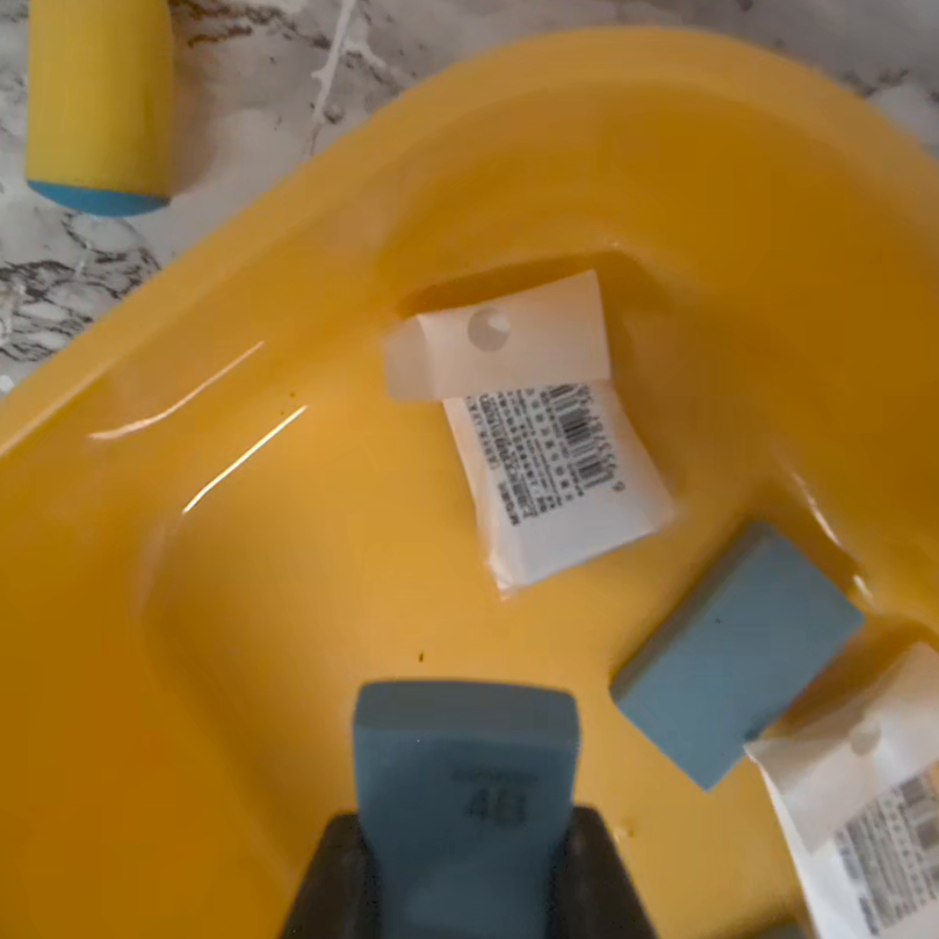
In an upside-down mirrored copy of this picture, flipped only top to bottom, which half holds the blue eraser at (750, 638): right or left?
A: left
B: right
B
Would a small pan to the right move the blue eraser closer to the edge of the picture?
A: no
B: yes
A
